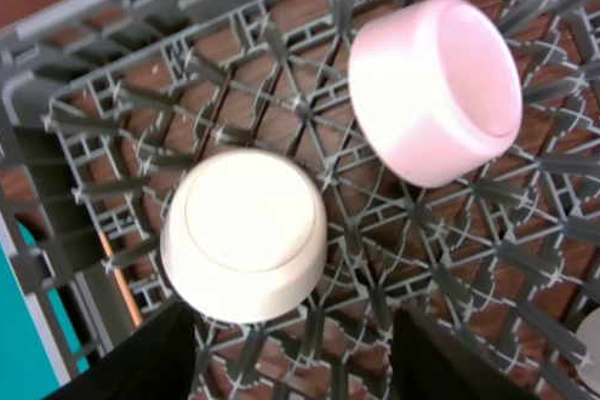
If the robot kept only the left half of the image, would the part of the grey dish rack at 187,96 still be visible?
yes

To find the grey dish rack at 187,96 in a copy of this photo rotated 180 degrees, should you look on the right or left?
right

